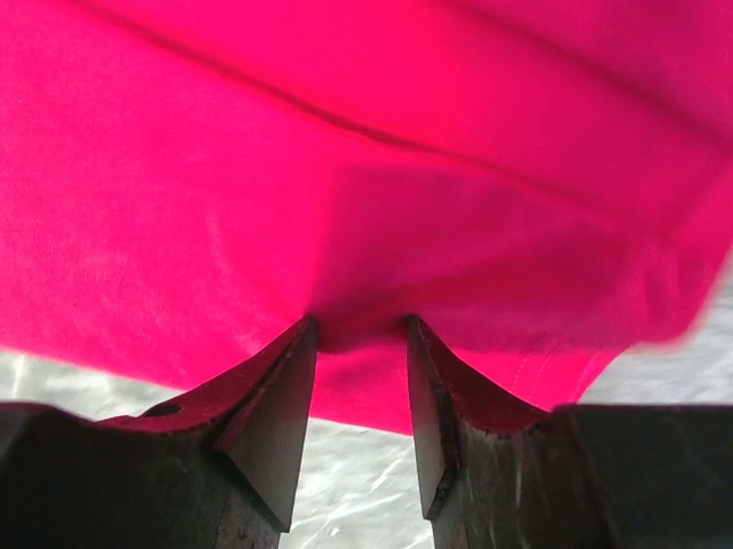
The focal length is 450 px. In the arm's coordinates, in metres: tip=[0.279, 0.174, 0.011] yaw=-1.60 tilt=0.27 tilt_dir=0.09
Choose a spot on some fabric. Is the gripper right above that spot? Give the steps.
Fabric: at (499, 170)
Going straight down, the gripper lands at: (359, 325)
Offset right in the picture ≈ 0.039 m
Offset up in the picture ≈ 0.052 m
Picture right, in the arm's axes = (cos(yaw), sin(yaw)) = (cos(-1.60), sin(-1.60)) = (-0.029, -1.000)
Picture up, in the arm's axes = (-sin(yaw), cos(yaw)) = (1.000, -0.029)
Move = offset right * picture right + offset up * picture up = 0.039 * (-0.029, -1.000) + 0.052 * (1.000, -0.029) = (0.051, -0.041) m
New position = tip + move = (0.279, 0.174) + (0.051, -0.041) = (0.330, 0.133) m
Length of the move = sqrt(0.051^2 + (-0.041)^2) = 0.065 m
Lined up (within 0.02 m)? 0.065 >= 0.02, so no
